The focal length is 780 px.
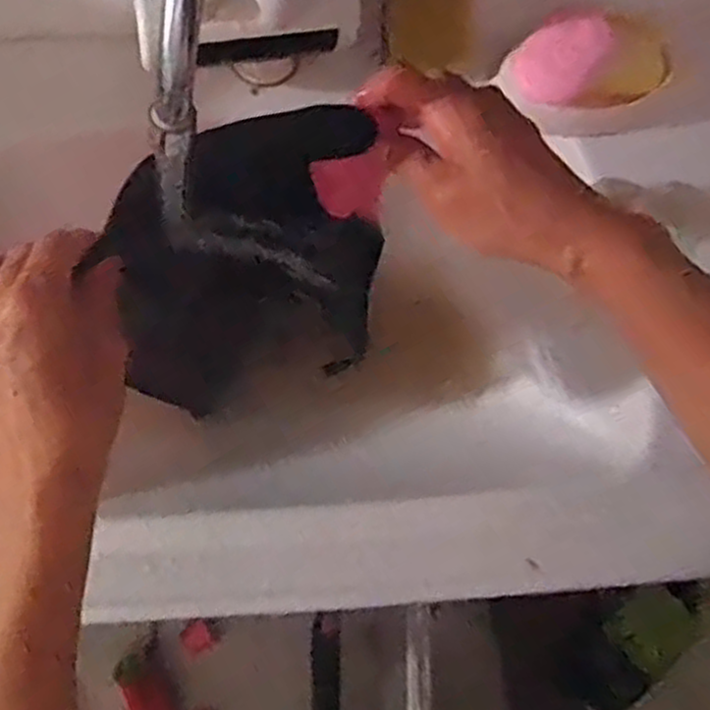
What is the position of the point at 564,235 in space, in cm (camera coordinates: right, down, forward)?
(8.8, -5.8, 37.9)

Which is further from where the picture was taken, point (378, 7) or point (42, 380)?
point (378, 7)

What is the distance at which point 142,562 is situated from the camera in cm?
48.8

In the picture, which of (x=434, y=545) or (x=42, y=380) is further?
(x=434, y=545)

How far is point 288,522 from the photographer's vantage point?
1.681ft

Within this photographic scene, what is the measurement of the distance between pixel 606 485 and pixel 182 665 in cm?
85.9

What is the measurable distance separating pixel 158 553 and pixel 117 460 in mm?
194

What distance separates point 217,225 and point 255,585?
0.218m

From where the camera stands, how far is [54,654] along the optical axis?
1.002 feet

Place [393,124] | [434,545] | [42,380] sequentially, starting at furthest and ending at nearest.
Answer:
[434,545] → [393,124] → [42,380]

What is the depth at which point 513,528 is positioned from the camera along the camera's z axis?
1.814ft

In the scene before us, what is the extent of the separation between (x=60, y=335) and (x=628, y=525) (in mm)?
388

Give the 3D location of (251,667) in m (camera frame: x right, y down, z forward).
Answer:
(-0.173, 0.456, 1.232)

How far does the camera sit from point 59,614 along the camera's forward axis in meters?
0.309

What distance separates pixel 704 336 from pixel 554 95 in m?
0.260

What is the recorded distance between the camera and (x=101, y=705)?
3.802 ft

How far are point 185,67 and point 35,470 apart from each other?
186 mm

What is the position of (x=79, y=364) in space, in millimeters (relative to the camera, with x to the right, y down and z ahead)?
(-122, 4, 324)

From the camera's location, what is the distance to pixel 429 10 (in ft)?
1.875

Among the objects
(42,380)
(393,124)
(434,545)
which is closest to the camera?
(42,380)

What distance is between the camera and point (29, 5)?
0.522 m

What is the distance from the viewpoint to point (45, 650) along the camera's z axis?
302 millimetres
